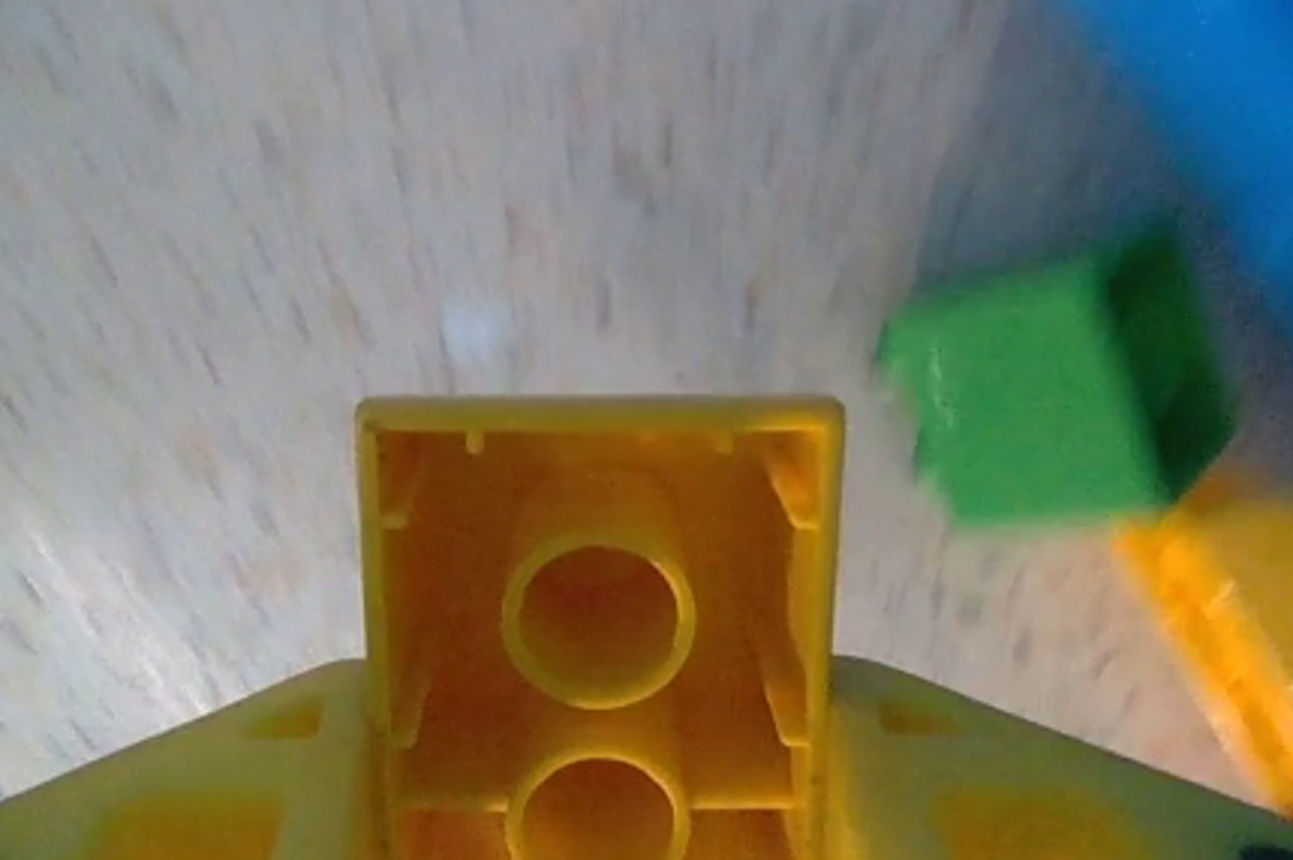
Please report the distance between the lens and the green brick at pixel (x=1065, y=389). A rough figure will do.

14 centimeters

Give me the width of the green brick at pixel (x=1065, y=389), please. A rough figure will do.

4 centimeters

